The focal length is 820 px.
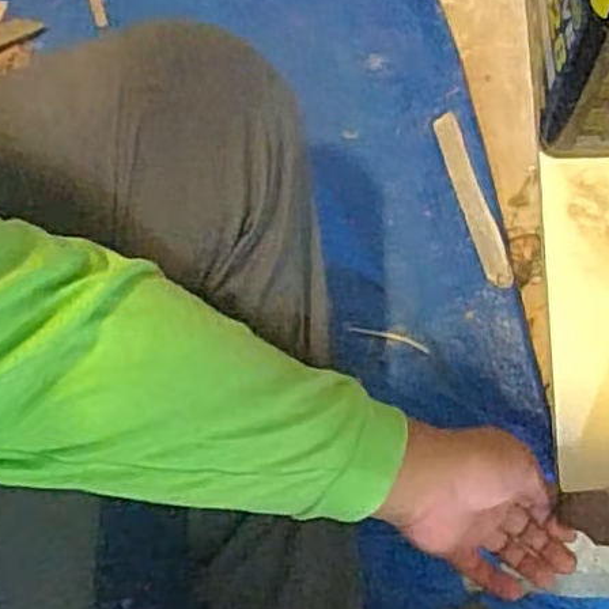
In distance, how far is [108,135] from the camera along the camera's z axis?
1.429 ft

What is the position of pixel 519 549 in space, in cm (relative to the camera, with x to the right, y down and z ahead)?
(14.9, 16.8, 54.9)

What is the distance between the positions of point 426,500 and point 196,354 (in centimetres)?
18.7

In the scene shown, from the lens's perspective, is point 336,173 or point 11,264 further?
point 336,173

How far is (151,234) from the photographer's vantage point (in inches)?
17.56

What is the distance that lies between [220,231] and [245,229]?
14 millimetres

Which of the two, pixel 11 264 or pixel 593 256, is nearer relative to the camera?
pixel 11 264

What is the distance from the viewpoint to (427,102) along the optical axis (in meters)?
0.718

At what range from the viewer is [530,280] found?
26.78 inches

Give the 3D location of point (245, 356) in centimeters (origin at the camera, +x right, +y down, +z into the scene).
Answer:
(-2.6, 2.4, 39.9)

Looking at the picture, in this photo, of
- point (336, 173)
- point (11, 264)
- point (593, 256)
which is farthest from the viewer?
point (336, 173)

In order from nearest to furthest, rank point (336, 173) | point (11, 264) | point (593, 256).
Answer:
point (11, 264), point (593, 256), point (336, 173)

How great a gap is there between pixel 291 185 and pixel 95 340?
17.4cm

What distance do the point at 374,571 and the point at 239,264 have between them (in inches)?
12.20

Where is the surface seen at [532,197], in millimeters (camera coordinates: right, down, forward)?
(203, -95, 696)

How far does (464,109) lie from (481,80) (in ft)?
0.162

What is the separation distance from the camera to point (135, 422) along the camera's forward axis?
1.184 ft

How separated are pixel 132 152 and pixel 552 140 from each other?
11.77 inches

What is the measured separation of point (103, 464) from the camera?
365mm

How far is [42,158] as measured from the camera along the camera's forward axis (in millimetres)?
433

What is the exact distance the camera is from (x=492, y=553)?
1.810 feet

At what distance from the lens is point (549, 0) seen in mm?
511
